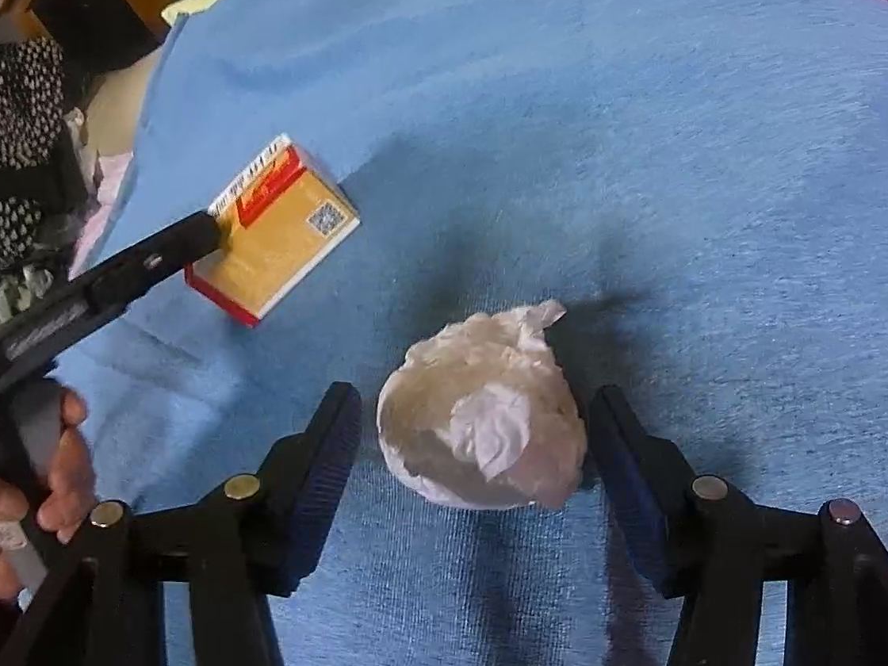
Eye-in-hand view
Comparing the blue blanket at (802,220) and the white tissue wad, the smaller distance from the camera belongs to the white tissue wad.
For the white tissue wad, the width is 5.0 cm.
